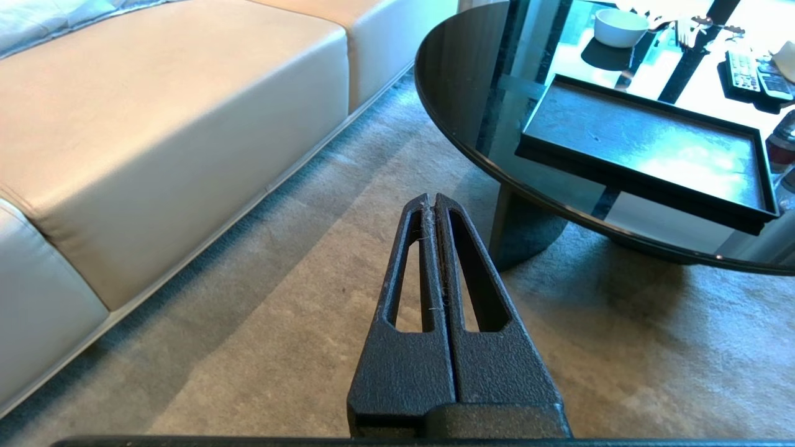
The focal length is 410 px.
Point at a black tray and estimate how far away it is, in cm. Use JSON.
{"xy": [680, 157], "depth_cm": 64.4}
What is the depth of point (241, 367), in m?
0.85
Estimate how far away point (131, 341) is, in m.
0.88
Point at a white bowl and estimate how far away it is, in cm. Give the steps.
Pixel: (619, 27)
Endpoints: (594, 24), (644, 33)
Size in the image = √((644 - 594)² + (33 - 24)²) = 51 px
Physical size ≈ 11.1 cm
Depth = focal length × physical size / size in the image = 410 × 11.1 / 51 = 89.2 cm
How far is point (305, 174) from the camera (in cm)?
128.4
